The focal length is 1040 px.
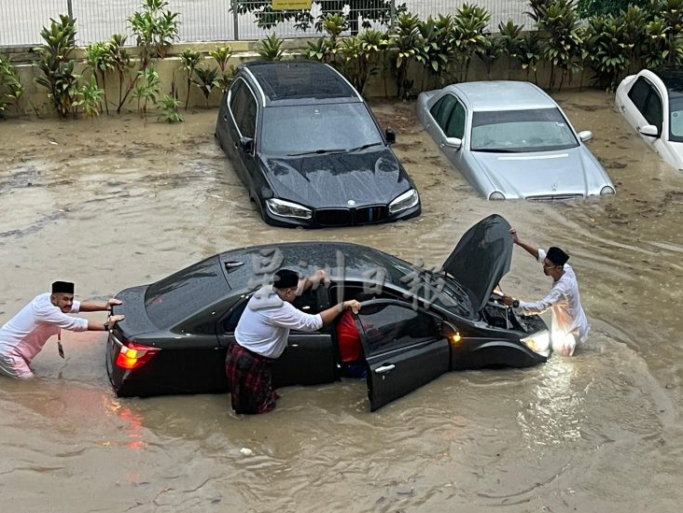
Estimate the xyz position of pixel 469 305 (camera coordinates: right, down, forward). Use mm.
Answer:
(1108, 419, 8925)

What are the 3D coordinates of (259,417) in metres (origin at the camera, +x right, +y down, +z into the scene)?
(-0.66, 1.29, 8.33)

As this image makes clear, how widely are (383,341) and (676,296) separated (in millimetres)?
4102

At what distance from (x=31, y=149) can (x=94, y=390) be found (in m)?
7.85

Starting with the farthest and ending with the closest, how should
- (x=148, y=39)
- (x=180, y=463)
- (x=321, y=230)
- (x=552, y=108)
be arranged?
(x=148, y=39) > (x=552, y=108) > (x=321, y=230) > (x=180, y=463)

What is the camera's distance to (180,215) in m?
13.0

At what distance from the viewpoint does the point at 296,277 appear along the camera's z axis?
26.2 ft

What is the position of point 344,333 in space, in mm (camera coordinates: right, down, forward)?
(27, 631, 8527)

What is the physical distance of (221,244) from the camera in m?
12.2

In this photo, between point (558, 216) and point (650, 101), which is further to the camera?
point (650, 101)

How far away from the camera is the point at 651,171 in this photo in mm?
14787

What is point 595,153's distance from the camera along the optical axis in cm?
1565

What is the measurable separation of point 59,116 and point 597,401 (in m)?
11.5

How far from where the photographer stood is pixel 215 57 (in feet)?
58.0

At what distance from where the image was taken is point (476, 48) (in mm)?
18301

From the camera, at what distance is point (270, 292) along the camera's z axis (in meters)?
8.05

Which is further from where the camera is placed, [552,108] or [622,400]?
[552,108]

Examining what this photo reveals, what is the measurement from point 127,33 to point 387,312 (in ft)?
35.9

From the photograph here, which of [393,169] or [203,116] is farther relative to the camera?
[203,116]

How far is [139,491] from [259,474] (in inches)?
34.9

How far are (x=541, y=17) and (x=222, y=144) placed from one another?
6.76 metres

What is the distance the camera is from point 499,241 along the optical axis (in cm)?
885

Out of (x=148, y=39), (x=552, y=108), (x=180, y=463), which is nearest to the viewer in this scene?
(x=180, y=463)
